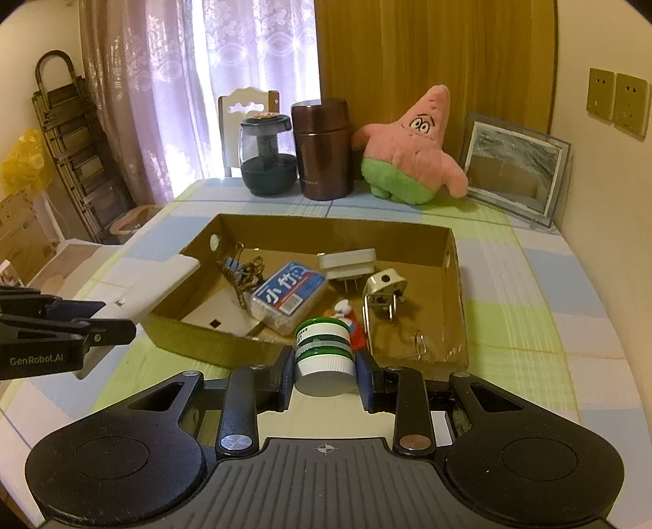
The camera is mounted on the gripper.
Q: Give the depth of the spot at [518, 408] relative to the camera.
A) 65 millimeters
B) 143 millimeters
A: A)
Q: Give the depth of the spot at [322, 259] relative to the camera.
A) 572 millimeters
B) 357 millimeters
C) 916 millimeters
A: B)
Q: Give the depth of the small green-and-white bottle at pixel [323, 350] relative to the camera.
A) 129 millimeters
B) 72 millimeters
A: A)
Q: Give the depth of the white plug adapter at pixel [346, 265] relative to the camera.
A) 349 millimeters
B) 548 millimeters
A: A)
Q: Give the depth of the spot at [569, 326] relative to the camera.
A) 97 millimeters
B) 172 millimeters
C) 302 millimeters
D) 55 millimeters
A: C)
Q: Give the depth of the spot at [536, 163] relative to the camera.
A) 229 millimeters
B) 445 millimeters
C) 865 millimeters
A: B)
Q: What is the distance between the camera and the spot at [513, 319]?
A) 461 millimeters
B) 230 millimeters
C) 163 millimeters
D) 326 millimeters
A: D)
